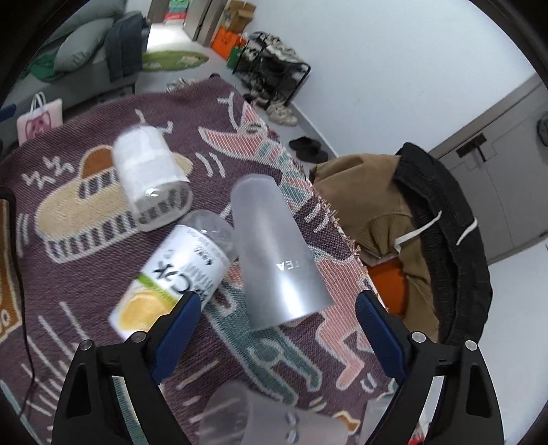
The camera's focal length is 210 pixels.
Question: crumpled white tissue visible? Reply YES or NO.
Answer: NO

Question: Who's farther from the camera here, the spot at (238,338) or the spot at (308,76)? Tell me briefly.
Answer: Looks like the spot at (308,76).

Question: Would you say the spot at (374,390) or the spot at (415,161) is farther from the camera? Answer in a sentence.
Answer: The spot at (415,161) sits farther back.

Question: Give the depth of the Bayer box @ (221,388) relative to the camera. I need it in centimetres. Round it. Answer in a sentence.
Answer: I'd need a view that shows the Bayer box, and this one doesn't.

Question: Point to a frosted cup, then give the depth in centimetres.
Answer: (279,255), 18cm

